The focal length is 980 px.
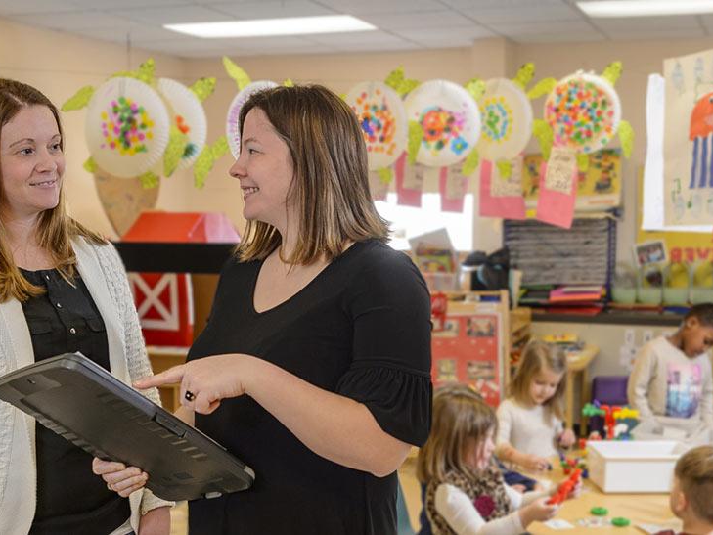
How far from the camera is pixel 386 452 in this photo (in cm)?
114

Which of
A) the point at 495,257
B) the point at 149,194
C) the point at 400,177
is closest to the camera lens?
the point at 400,177

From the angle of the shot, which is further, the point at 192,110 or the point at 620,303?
the point at 620,303

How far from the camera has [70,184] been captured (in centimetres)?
631

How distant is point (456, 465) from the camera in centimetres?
271

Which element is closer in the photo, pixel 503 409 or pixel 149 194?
pixel 503 409

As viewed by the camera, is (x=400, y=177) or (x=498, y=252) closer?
(x=400, y=177)

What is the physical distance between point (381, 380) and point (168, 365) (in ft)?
10.9

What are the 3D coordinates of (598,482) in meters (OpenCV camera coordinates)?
(0.77, 0.68, 3.10)

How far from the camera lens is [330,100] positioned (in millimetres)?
1245

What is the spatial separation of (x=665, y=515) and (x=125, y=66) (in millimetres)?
5151

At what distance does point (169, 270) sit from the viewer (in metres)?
4.39

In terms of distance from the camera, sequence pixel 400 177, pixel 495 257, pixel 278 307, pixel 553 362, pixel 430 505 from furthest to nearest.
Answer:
pixel 495 257, pixel 400 177, pixel 553 362, pixel 430 505, pixel 278 307

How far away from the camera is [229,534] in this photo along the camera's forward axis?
1285 millimetres

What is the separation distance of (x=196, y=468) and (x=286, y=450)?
4.7 inches

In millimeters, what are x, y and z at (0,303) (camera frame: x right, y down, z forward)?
(-542, 55, 1494)

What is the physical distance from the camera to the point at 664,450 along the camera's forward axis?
10.7ft

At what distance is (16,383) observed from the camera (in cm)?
112

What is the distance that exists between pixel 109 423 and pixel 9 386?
13 cm

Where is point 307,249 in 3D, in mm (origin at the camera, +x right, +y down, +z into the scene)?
(-61, -22, 1226)

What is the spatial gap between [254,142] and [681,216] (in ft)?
7.31

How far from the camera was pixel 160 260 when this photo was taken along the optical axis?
443 cm

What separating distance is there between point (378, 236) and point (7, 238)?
2.25 ft
